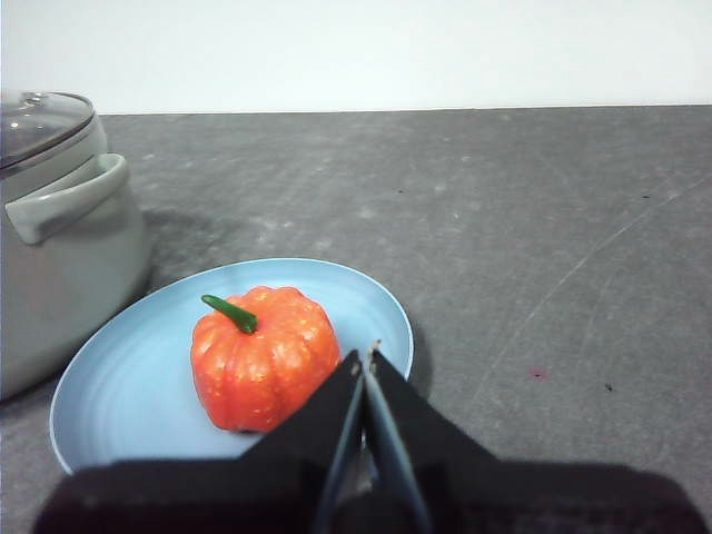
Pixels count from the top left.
farther from lens, the surface at <188, 91> or the surface at <310, 131>:
The surface at <188, 91>.
Distance (the surface at <603, 488>, the surface at <188, 91>):
91 cm.
excess range of the surface at <573, 106> relative to the surface at <603, 488>:
65 cm.
Euclidean the surface at <332, 211>–the surface at <310, 131>:
27 cm.
range to the surface at <332, 211>:
49 cm.
the surface at <102, 139> depth:
34 cm.
the surface at <333, 97> range from camera:
78 cm.
